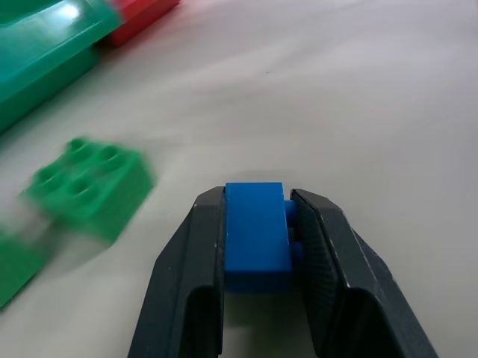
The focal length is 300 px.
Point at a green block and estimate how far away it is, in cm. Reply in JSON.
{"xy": [95, 186], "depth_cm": 10.8}
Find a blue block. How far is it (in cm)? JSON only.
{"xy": [258, 265], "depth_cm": 7.7}
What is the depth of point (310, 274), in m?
0.074
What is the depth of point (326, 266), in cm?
6.4
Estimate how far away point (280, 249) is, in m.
0.080
